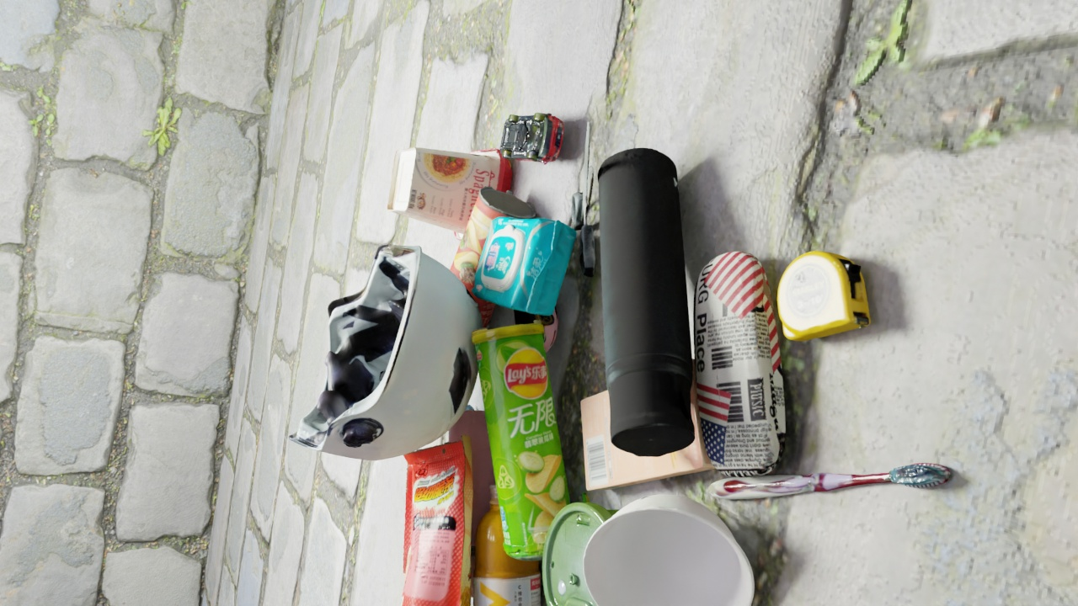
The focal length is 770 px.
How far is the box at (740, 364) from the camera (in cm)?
55.7
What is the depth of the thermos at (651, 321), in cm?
61.0
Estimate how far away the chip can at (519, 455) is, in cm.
73.8
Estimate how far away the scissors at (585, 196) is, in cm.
70.7
